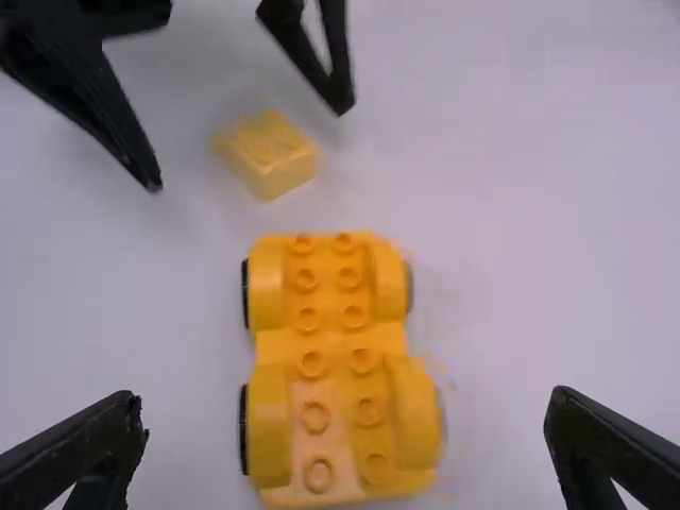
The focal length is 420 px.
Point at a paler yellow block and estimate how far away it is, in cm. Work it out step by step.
Pixel: (262, 149)
Edge pixels: (239, 123), (299, 185)
Size in the image = √((299 - 239)² + (185 - 123)²) = 86 px
True size ≈ 4.0 cm
Depth = focal length · true size / size in the image = 420 · 4.0 / 86 = 19.5 cm
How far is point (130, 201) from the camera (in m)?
0.191
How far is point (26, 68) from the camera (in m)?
0.146
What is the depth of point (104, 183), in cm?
19.6
